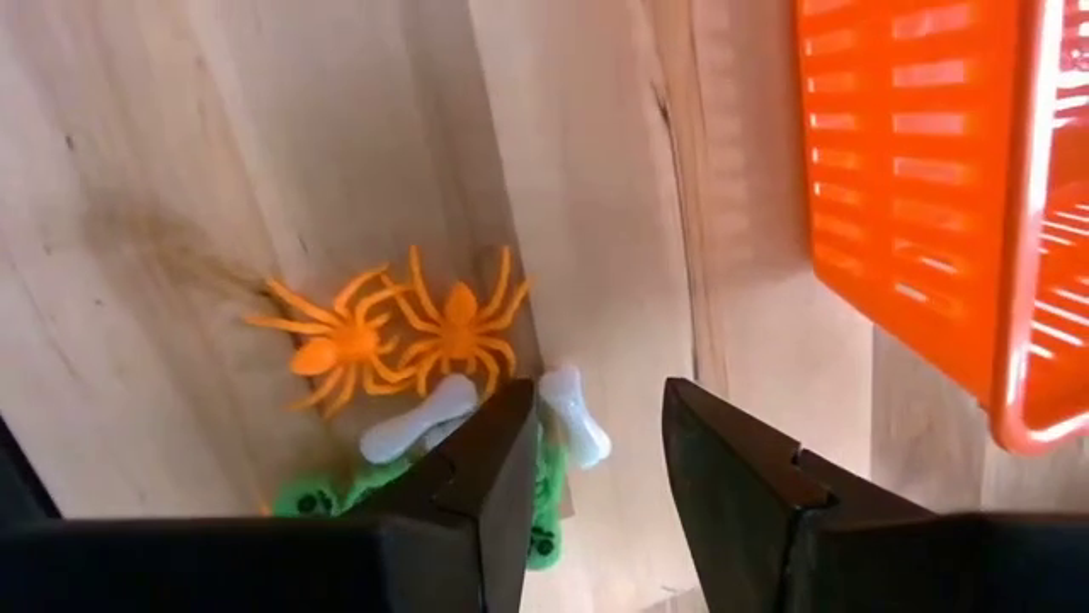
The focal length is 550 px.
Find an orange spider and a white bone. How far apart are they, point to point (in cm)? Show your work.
Orange spider: at (346, 351), depth ≈ 10.3 cm
White bone: at (451, 401), depth ≈ 11.1 cm
Gap across the image ≈ 2.1 cm
Depth gap = 11.1 − 10.3 = 0.8 cm
Straight-line distance = √(gap across the image² + depth gap²) = √(2.1² + 0.8²) = 2.2 cm
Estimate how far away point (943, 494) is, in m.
0.167
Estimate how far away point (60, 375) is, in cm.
9.3
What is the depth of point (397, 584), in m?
0.037
